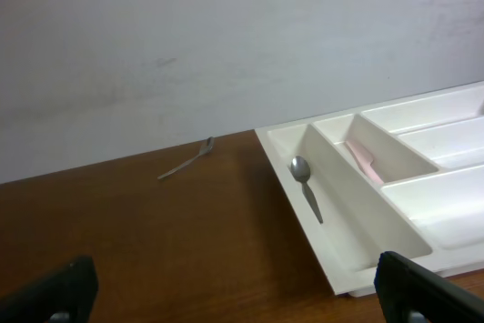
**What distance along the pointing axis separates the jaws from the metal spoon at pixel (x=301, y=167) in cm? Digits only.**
35.2

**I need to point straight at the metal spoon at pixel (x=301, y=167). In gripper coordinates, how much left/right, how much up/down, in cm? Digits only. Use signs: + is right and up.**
[10.1, -14.1]

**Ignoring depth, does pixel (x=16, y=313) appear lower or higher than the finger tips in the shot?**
lower

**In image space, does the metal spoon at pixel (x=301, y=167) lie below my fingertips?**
no

